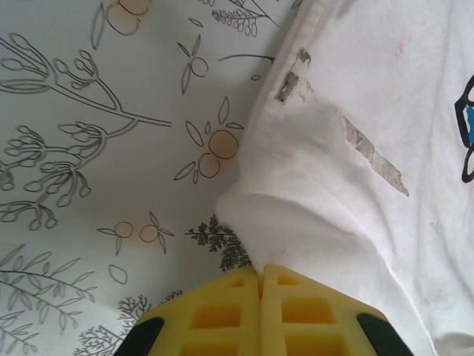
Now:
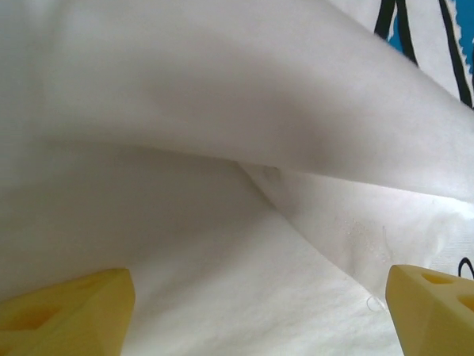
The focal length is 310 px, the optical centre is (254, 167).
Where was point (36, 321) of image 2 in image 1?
on the gripper
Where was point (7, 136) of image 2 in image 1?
[162, 47]
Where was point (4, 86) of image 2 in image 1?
[179, 8]
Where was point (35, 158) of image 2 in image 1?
[172, 74]
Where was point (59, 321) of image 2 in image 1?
on the gripper
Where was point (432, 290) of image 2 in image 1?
on the gripper
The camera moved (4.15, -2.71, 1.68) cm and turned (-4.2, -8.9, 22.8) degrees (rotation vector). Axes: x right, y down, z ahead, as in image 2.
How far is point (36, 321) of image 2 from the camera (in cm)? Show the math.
In image 1: it moves with the camera, so can't triangulate
Depth ~ 7.2 cm
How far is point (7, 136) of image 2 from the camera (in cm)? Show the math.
In image 1: (162, 47)
Lens distortion: small
With the camera's turn undone = (162, 47) rotated by (4.2, 8.9, -22.8) degrees = (167, 62)
Disparity in x = 167 - 7 = 160 px
Pixels from centre = 167 - 254 = -87 px
Depth = (focal length * move right - pixels from centre * move ahead) / disparity = (310 * 4.15 - (-87) * 1.68) / 160 = (1286.5 - (-146.16)) / 160 = 1432.66 / 160 = 9.0 cm
